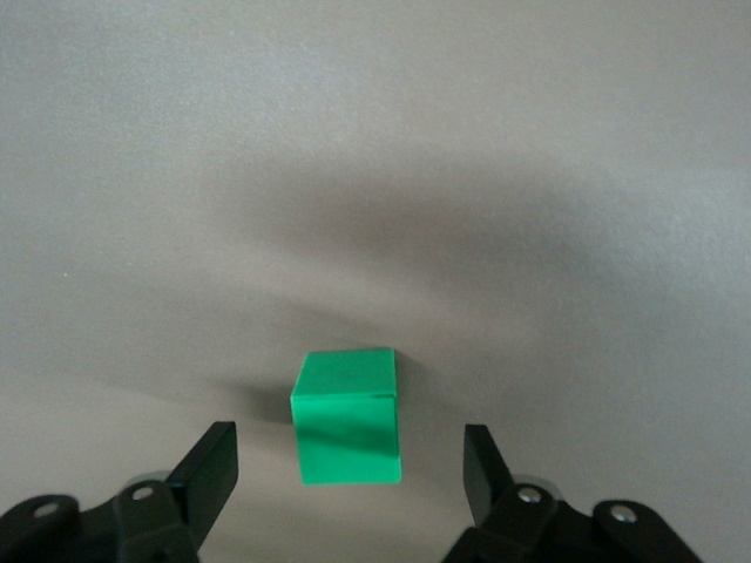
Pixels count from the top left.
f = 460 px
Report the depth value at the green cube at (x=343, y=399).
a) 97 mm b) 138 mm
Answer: b
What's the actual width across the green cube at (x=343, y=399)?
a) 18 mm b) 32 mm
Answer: b
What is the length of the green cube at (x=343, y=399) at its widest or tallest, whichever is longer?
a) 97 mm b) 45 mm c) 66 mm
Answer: b
